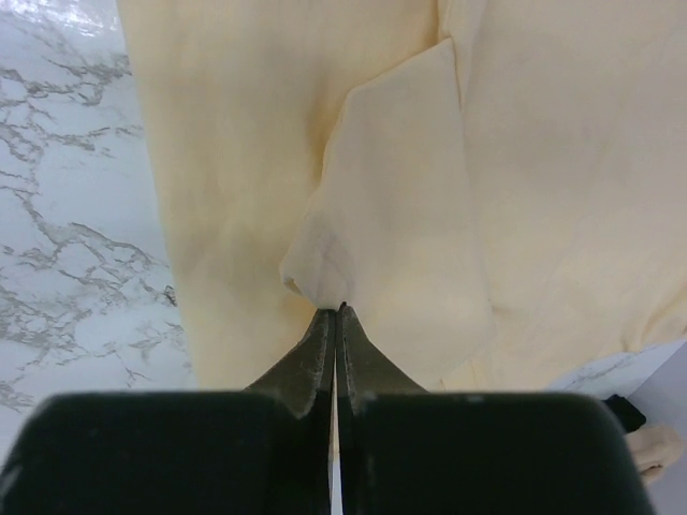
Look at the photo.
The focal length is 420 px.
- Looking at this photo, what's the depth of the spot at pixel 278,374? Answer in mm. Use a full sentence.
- From where the picture was taken, the spot at pixel 278,374 is about 87mm away.
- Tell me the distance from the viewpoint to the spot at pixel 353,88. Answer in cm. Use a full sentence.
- Measured from the camera, the spot at pixel 353,88 is 15.7cm away.
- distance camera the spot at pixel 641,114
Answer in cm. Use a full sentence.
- The spot at pixel 641,114 appears at a camera distance of 20.7cm.
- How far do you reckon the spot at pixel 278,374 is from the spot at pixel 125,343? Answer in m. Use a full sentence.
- The estimated distance from the spot at pixel 125,343 to the spot at pixel 278,374 is 0.148m.
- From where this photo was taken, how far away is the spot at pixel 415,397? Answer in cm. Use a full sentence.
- From the lens, the spot at pixel 415,397 is about 3.4cm away.
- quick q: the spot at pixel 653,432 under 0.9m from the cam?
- yes
